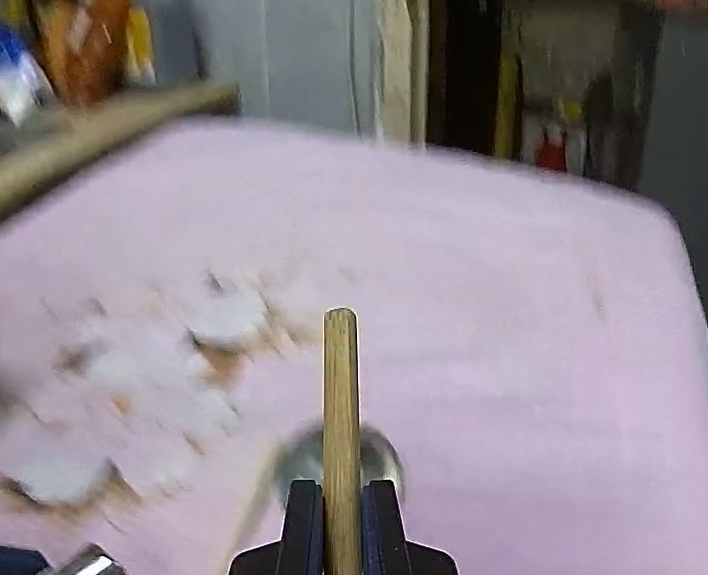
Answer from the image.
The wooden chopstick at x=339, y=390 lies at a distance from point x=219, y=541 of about 8.9 centimetres.
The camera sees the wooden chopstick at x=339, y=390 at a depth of 14.6 centimetres.
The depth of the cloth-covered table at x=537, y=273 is 34.5 centimetres.
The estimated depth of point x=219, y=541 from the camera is 19.3 centimetres.
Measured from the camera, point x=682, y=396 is 24.3 centimetres away.
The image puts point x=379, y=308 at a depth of 31.9 centimetres.
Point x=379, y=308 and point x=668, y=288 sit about 17.8 centimetres from each other.
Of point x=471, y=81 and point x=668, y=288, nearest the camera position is point x=668, y=288.
